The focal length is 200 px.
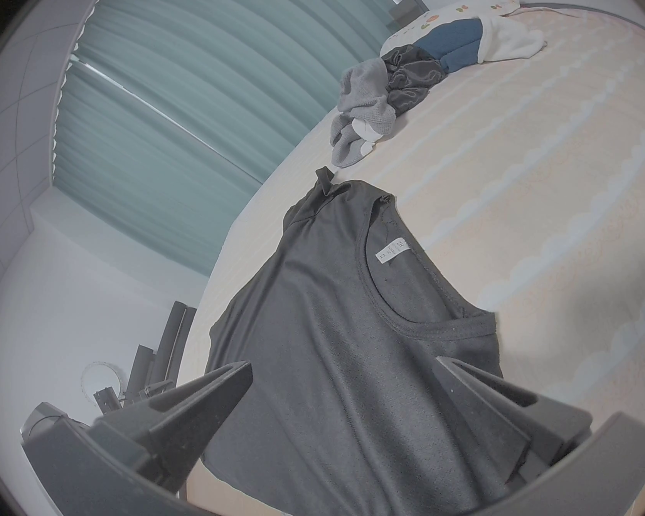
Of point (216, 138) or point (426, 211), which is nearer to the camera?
point (426, 211)

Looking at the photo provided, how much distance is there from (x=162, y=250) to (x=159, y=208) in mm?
653

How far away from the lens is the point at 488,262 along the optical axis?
118 mm

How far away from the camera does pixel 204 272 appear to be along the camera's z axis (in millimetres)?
2458

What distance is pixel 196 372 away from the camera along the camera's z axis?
53.8 centimetres

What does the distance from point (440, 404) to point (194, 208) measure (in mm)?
2227

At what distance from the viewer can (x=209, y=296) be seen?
2.847 ft

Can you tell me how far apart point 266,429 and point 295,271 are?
0.229m

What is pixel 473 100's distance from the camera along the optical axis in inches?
7.70

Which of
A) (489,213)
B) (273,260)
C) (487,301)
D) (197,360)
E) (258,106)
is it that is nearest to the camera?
(487,301)

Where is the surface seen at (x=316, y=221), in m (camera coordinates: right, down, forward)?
(-0.011, -0.063, 0.342)

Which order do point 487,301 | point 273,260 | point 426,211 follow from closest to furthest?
point 487,301
point 426,211
point 273,260

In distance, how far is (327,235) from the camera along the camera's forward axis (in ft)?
0.960

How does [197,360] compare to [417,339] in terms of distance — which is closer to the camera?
[417,339]

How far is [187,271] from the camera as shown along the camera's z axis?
93.22 inches

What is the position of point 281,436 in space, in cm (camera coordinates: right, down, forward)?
(-5.0, 19.9, 17.5)

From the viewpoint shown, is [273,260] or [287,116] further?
[287,116]

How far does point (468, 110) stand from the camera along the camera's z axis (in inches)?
7.71

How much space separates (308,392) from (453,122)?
381 millimetres

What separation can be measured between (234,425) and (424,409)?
308 mm

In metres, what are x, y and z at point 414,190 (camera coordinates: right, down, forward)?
(0.105, -0.078, 0.210)

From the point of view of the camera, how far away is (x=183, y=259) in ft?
7.392

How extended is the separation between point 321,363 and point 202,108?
1810mm
